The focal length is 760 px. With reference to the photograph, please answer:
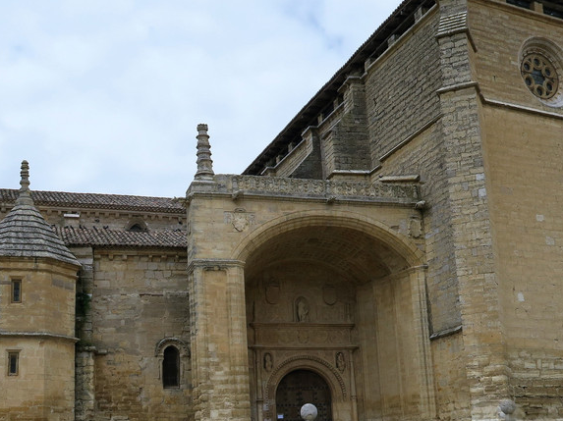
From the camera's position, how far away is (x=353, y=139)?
78.2 ft

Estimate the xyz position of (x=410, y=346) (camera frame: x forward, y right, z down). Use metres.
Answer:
(20.22, 3.46, 3.67)

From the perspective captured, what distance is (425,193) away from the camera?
20688 millimetres

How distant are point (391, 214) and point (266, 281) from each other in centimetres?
443

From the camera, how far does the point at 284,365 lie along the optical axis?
22.0 metres

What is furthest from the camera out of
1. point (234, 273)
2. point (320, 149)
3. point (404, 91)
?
point (320, 149)

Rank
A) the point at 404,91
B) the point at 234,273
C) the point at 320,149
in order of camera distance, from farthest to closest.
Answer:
the point at 320,149 > the point at 404,91 > the point at 234,273

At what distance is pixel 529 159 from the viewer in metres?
20.5

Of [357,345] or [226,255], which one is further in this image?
[357,345]

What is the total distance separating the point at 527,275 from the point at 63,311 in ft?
38.4

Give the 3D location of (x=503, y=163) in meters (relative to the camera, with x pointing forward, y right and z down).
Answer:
(20.08, 5.76, -1.20)

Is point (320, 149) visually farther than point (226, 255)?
Yes

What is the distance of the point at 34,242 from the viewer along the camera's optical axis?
61.3ft

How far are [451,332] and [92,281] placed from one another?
949 centimetres

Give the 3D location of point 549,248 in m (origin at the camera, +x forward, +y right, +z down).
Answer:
(19.84, 6.93, 1.01)

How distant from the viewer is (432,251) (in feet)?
66.3

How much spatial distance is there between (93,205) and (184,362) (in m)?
9.01

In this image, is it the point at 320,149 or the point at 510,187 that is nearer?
the point at 510,187

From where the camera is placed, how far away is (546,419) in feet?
58.7

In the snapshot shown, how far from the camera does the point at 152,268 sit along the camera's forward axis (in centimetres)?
2087

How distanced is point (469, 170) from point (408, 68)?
4471mm

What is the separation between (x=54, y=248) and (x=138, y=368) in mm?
3852

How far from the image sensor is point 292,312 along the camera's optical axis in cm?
2261
